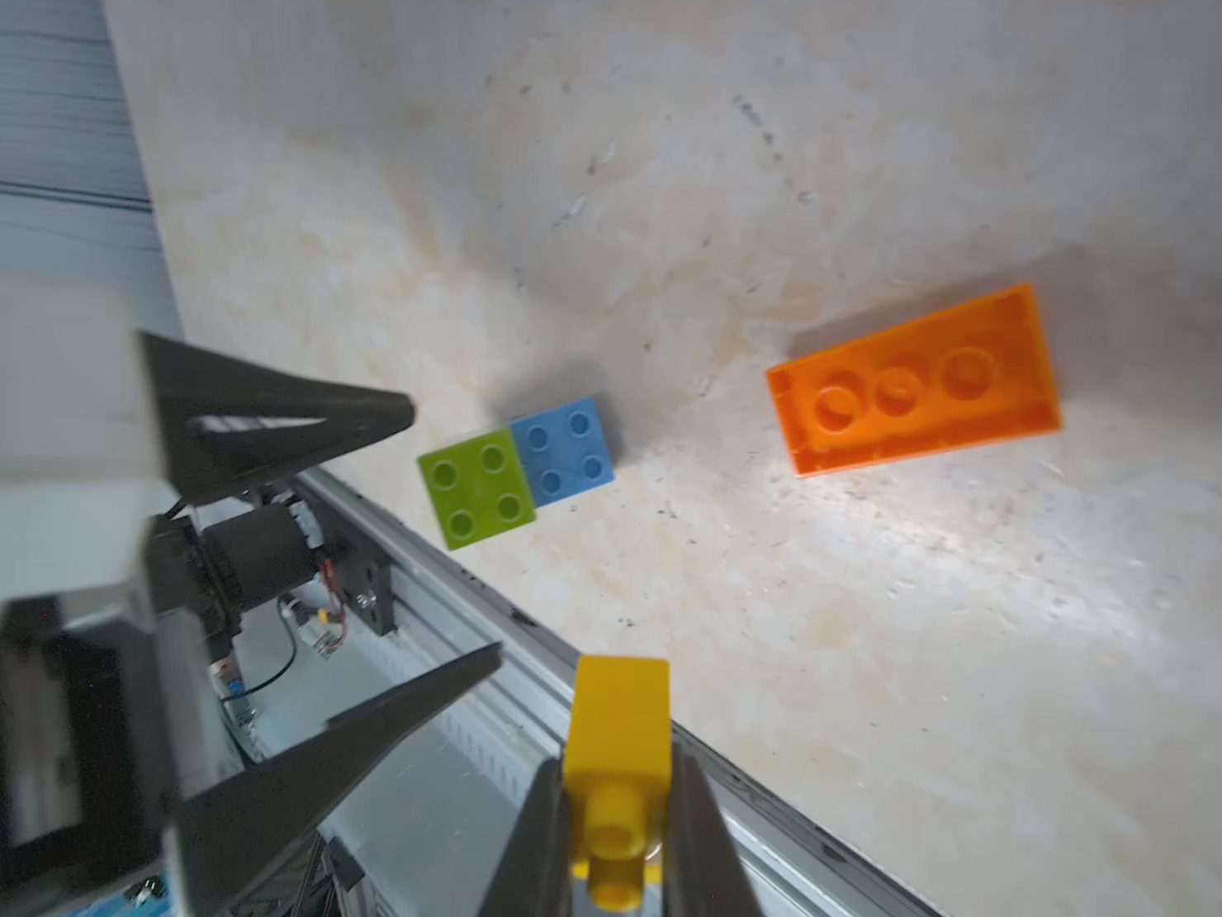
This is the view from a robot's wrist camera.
With only the camera's flash lighting them and equally reflective surfaces, which should I tell someone will look brighter, the small yellow plastic brick at x=620, y=729 or the orange oblong plastic brick at x=940, y=385?
A) the orange oblong plastic brick
B) the small yellow plastic brick
Answer: B
To make the small yellow plastic brick at x=620, y=729 bump the orange oblong plastic brick at x=940, y=385 by a sideways shove, should the shove go rightward or leftward, as the camera sees it?
A) rightward
B) leftward
Answer: A
Which horizontal direction in the image must a gripper holding the small yellow plastic brick at x=620, y=729 go to deliver it to the orange oblong plastic brick at x=940, y=385, right or left?
A) right
B) left
Answer: A
Printing this photo line by line beginning at the top, would the small yellow plastic brick at x=620, y=729 start printing later than the orange oblong plastic brick at x=940, y=385?
A) yes
B) no
Answer: A
Taking the top-left corner as the origin, which would have the minimum y pixel coordinate, the orange oblong plastic brick at x=940, y=385 or the small yellow plastic brick at x=620, y=729?
A) the small yellow plastic brick
B) the orange oblong plastic brick
Answer: B
